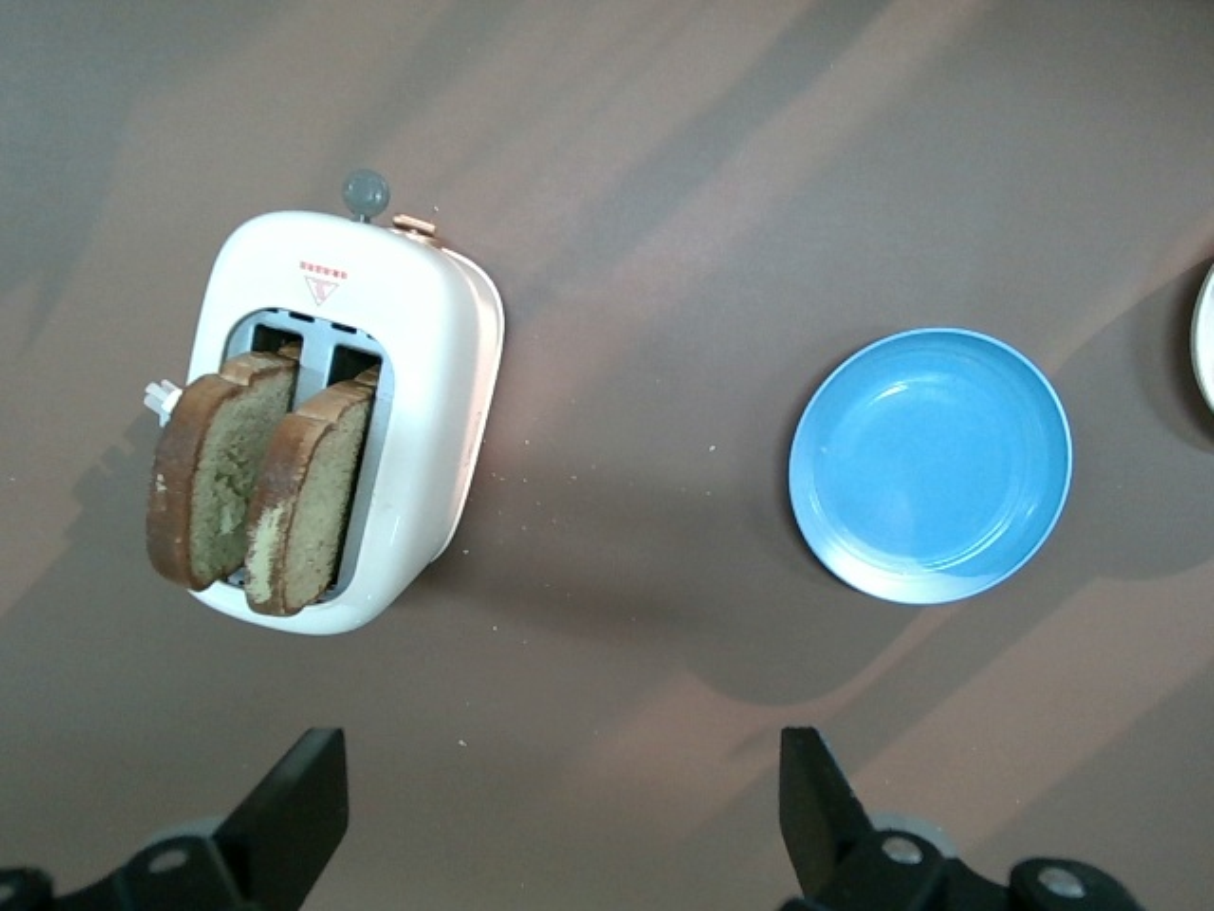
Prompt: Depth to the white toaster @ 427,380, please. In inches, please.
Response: 14.8

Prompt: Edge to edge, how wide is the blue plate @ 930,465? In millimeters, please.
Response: 201

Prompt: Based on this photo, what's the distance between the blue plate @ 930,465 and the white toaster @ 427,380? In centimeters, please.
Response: 36.9

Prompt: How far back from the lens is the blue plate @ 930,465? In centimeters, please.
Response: 53.9

